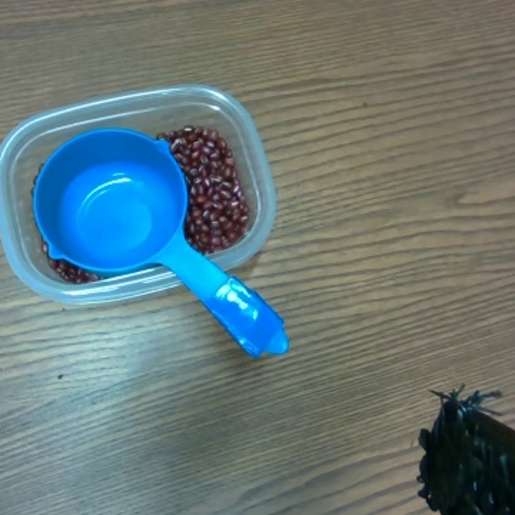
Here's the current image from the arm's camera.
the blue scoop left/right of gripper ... left
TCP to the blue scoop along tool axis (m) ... 0.222
